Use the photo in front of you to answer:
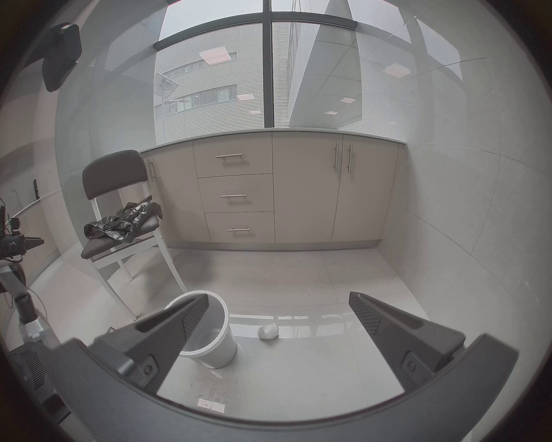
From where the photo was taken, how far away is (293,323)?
1.911 ft

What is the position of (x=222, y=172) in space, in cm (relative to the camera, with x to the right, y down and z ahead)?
(-29.8, -26.9, 78.0)

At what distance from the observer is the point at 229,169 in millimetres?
772

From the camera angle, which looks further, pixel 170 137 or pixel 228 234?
pixel 170 137

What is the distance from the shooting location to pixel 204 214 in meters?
0.897

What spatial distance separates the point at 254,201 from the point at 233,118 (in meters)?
0.809

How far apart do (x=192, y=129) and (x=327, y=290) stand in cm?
163.9

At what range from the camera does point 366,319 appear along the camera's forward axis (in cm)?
6.9

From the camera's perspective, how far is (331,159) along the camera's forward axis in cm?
73.1

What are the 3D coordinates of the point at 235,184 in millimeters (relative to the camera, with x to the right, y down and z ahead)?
(-231, -206, 809)

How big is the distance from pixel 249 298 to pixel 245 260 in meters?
0.322

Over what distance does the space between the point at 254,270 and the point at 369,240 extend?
0.868 metres

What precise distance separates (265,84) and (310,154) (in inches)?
29.96

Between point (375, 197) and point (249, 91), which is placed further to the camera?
point (249, 91)

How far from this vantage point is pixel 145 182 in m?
0.682

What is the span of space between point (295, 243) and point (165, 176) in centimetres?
96.9

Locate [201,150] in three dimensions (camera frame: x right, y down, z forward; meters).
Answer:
(-0.414, -0.389, 0.725)

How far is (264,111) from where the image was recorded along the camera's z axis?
3.215 ft

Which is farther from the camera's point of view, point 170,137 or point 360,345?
point 170,137

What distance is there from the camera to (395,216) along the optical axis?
31.85 inches

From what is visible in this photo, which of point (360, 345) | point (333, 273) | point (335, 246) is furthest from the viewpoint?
point (335, 246)

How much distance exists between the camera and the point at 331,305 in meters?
0.650

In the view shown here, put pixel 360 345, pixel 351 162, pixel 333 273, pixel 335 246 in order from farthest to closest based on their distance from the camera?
pixel 335 246 → pixel 333 273 → pixel 351 162 → pixel 360 345
